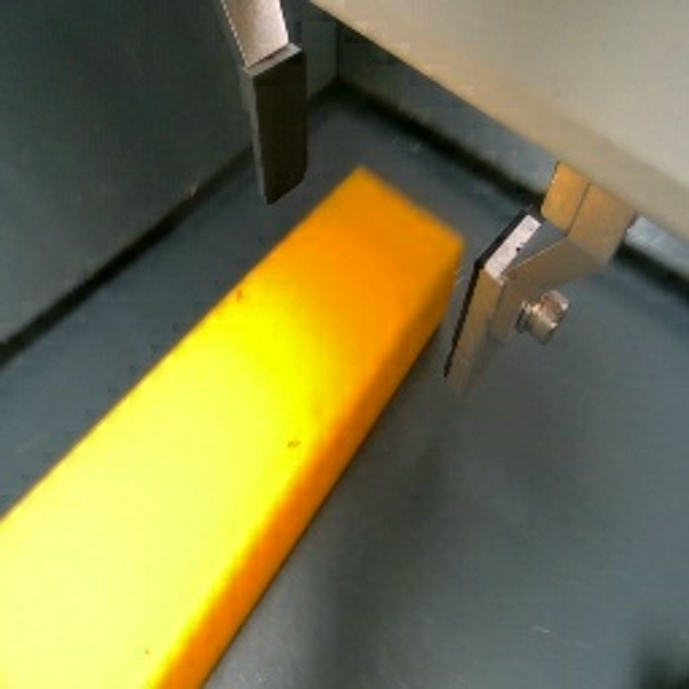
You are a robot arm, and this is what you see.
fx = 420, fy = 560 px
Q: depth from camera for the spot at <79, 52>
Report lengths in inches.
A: Approximately 6.3 inches.
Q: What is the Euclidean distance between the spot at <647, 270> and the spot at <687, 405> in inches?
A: Approximately 2.0 inches.
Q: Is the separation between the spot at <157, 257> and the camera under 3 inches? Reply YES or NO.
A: NO.
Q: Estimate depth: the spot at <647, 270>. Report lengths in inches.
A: Approximately 7.3 inches.
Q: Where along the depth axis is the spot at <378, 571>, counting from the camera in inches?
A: Approximately 4.9 inches.
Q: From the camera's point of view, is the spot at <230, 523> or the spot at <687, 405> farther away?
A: The spot at <687, 405>.
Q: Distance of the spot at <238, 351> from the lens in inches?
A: Approximately 4.8 inches.
